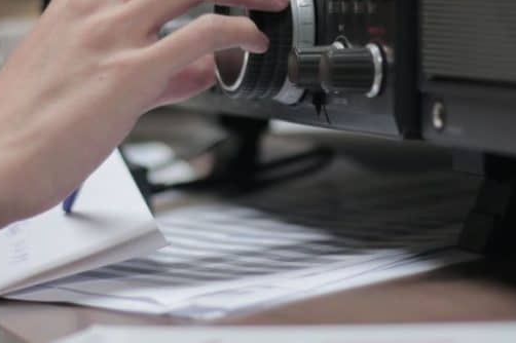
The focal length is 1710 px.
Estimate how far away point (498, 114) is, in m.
0.587
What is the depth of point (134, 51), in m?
0.654
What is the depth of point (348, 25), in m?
0.658
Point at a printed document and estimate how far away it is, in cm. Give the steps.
Position in the image: (283, 244)
Edge pixels: (14, 298), (469, 203)
Size in the image = √((469 - 14)² + (298 - 203)²) = 465 px
Real size ≈ 18.8 cm
Distance = focal length × real size / size in the image = 1710 × 18.8 / 465 = 69.1 cm
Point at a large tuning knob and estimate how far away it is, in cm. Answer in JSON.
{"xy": [281, 43], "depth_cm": 67.9}
